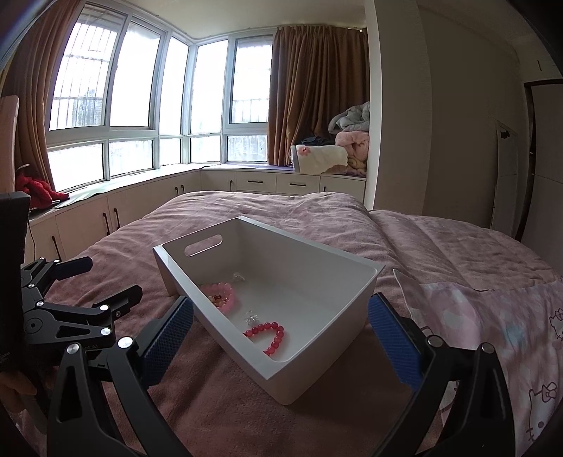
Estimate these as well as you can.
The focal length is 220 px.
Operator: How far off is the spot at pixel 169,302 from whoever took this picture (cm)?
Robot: The range from the camera to the spot at pixel 169,302 is 31.7 cm.
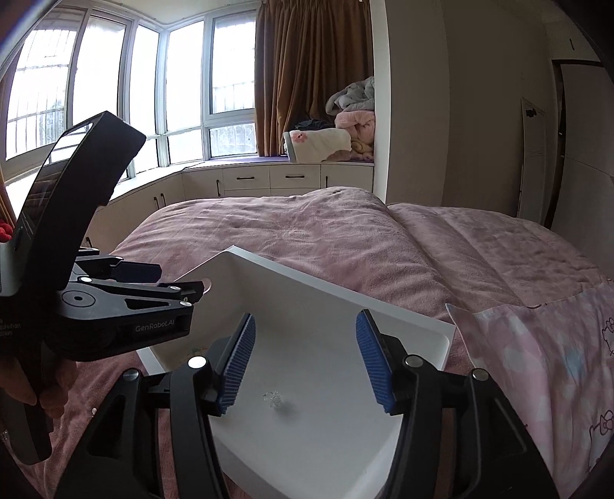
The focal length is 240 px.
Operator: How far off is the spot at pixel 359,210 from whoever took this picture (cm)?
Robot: The range from the camera to the spot at pixel 359,210 is 55.2 cm.
